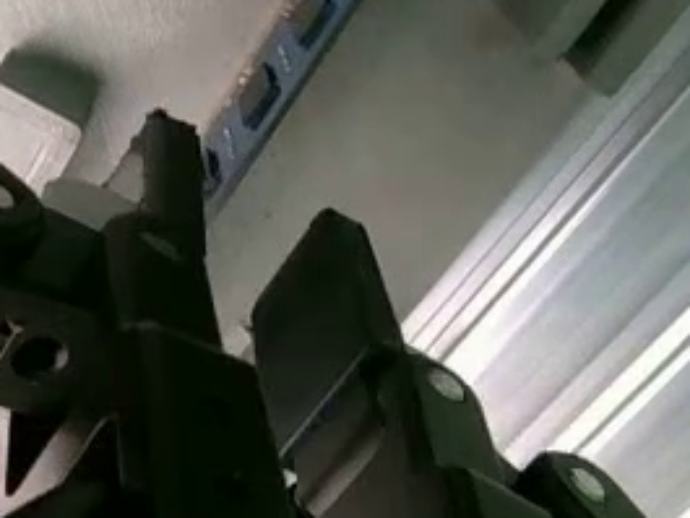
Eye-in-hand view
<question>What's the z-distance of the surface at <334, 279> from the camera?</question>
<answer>approx. 0.144 meters</answer>
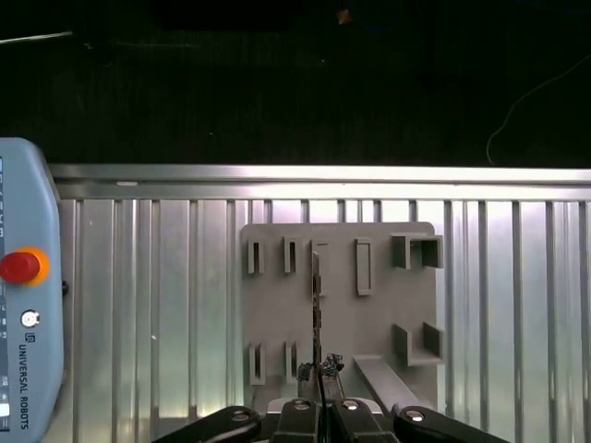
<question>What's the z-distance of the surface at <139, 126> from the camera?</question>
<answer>approx. 1.170 meters</answer>
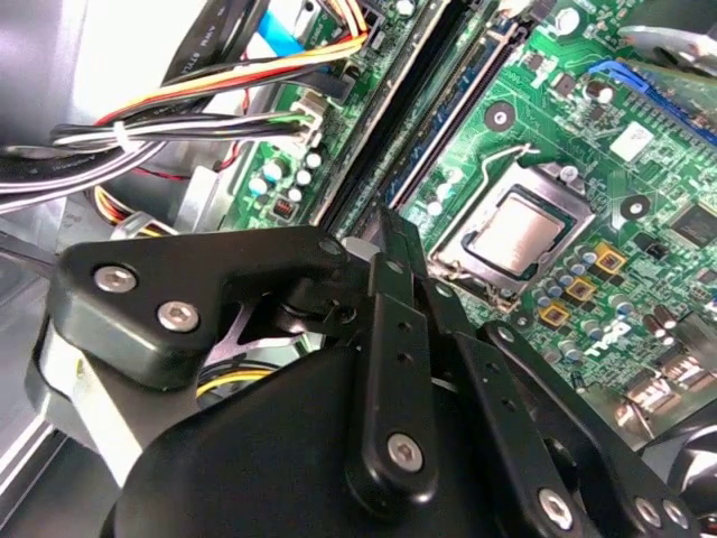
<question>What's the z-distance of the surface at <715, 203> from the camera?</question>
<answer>approx. 0.190 meters</answer>
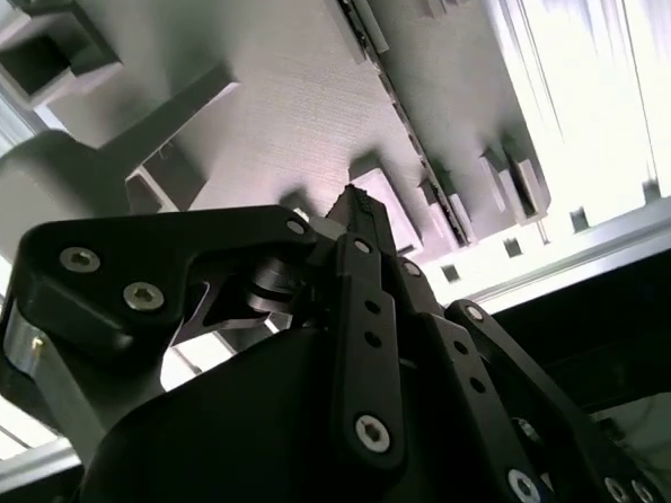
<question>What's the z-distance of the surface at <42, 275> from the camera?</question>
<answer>approx. 0.069 meters</answer>
